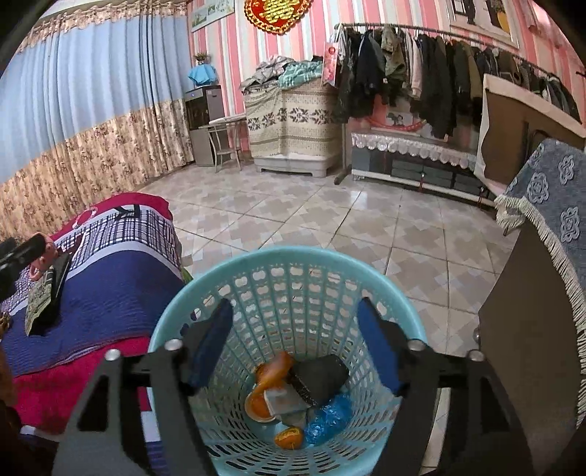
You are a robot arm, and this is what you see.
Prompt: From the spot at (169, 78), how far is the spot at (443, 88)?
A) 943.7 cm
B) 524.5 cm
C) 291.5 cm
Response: C

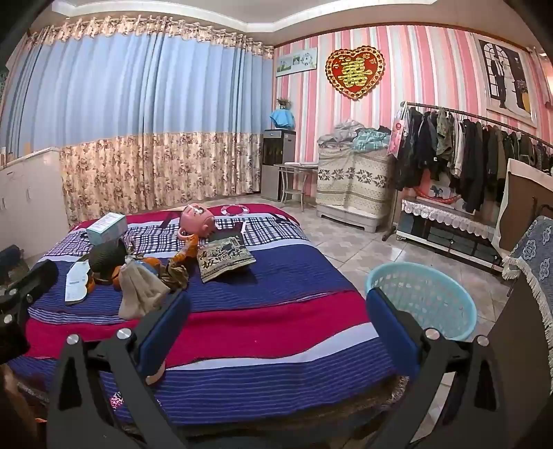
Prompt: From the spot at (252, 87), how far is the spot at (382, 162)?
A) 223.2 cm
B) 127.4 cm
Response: A

